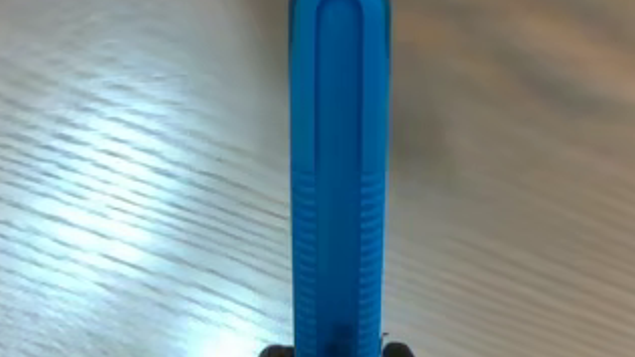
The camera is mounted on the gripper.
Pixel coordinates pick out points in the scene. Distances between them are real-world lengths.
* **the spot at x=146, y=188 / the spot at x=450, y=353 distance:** 9.7 cm.
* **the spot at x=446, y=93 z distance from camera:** 16.0 cm.
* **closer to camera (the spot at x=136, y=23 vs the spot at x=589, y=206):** The spot at x=136, y=23.
